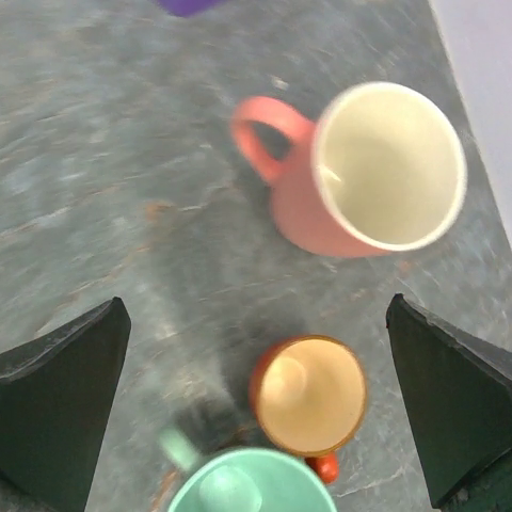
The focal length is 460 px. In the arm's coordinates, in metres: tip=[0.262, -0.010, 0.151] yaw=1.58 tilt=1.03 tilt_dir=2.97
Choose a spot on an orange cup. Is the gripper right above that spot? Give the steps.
Orange cup: at (306, 384)
Where the gripper would land: (194, 310)
Error right in the picture ≈ 0.070 m
Error up in the picture ≈ -0.048 m
Picture right, in the arm's axes = (cos(yaw), sin(yaw)) = (cos(1.58), sin(1.58)) = (-0.009, 1.000)
Picture up, in the arm's axes = (-sin(yaw), cos(yaw)) = (-1.000, -0.009)
Move = error right × picture right + error up × picture up = 0.070 × (-0.009, 1.000) + (-0.048) × (-1.000, -0.009) = (0.047, 0.070) m
Target = tip + move = (0.262, -0.010) + (0.047, 0.070) = (0.309, 0.060) m
Distance to move = √(0.047² + 0.070²) = 0.084 m
Lined up (within 0.02 m)? 0.084 ≥ 0.02, so no
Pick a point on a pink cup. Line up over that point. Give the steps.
Pink cup: at (366, 181)
Where the gripper would land: (194, 310)
Error right in the picture ≈ 0.098 m
Error up in the picture ≈ 0.077 m
Picture right, in the arm's axes = (cos(yaw), sin(yaw)) = (cos(1.58), sin(1.58)) = (-0.009, 1.000)
Picture up, in the arm's axes = (-sin(yaw), cos(yaw)) = (-1.000, -0.009)
Move = error right × picture right + error up × picture up = 0.098 × (-0.009, 1.000) + 0.077 × (-1.000, -0.009) = (-0.078, 0.097) m
Target = tip + move = (0.262, -0.010) + (-0.078, 0.097) = (0.184, 0.087) m
Distance to move = √((-0.078)² + 0.097²) = 0.124 m
Lined up already (within 0.02 m)? 0.124 ≥ 0.02, so no
